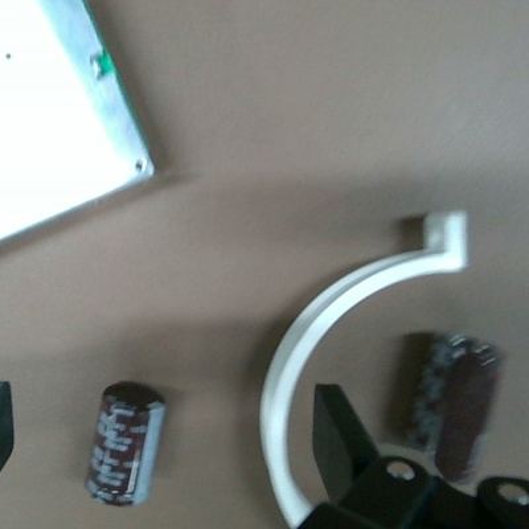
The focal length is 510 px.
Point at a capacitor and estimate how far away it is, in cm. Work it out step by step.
Location: (124, 445)
Endpoints: (94, 438), (157, 450)
Span in the image = sqrt((157 - 94)^2 + (450 - 438)^2) = 64 px
Real span: about 2.9 cm
Distance = focal length * real span / span in the image = 510 * 2.9 / 64 = 23.1 cm
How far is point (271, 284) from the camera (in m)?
0.252
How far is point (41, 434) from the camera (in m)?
0.256
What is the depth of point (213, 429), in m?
0.256
